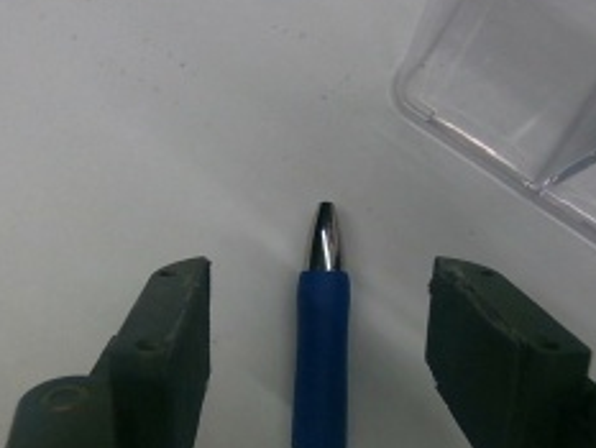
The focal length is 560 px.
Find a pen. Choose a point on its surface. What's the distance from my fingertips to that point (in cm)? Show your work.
Where the fingertips would meet: pixel (314, 300), depth ≈ 11.2 cm
Pen: pixel (318, 439), depth ≈ 11.6 cm
Ahead = object depth - fingertip depth = 11.6 - 11.2 = 0.4 cm
Right of the fingertips ≈ 0.1 cm
Down from the fingertips ≈ 2.9 cm
Total distance = sqrt(ahead^2 + right^2 + down^2) = sqrt(0.4^2 + 0.1^2 + 2.9^2) = 2.9 cm
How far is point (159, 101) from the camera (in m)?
0.14
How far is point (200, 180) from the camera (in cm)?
13.5
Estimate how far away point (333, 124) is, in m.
0.14
